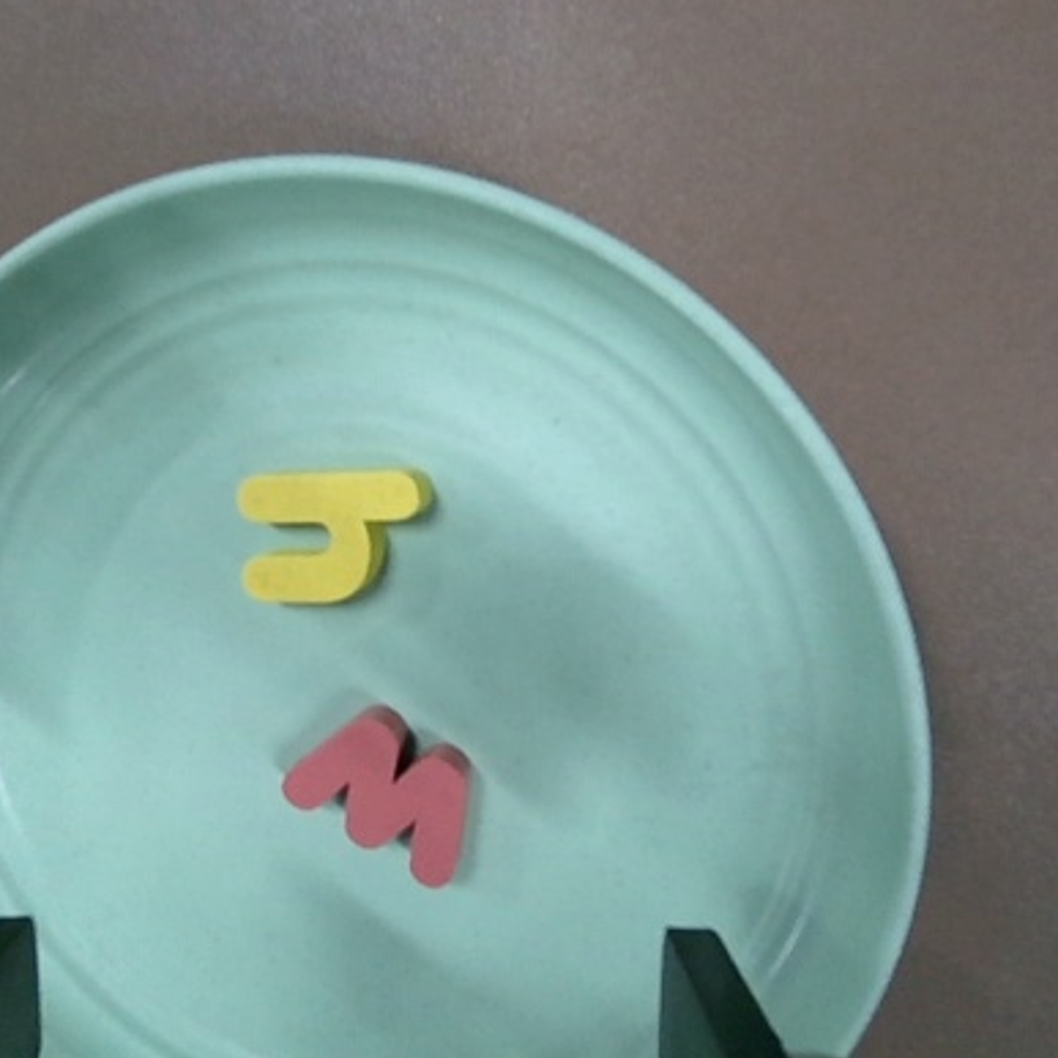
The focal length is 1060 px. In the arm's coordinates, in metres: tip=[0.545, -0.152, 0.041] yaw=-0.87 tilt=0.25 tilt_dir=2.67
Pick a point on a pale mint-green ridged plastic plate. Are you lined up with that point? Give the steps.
Pale mint-green ridged plastic plate: pixel (638, 608)
Going straight down, the gripper lands at: (406, 877)
Offset right in the picture ~ 0.041 m
Offset up in the picture ~ 0.052 m
Picture right, in the arm's axes = (cos(yaw), sin(yaw)) = (cos(-0.87), sin(-0.87)) = (0.645, -0.764)
Picture up, in the arm's axes = (-sin(yaw), cos(yaw)) = (0.764, 0.645)
Move = offset right * picture right + offset up * picture up = 0.041 * (0.645, -0.764) + 0.052 * (0.764, 0.645) = (0.066, 0.002) m
Goal = tip + move = (0.545, -0.152) + (0.066, 0.002) = (0.611, -0.150) m
Distance to move = sqrt(0.066**2 + 0.002**2) = 0.066 m
Lined up (within 0.02 m)? 0.066 >= 0.02, so no
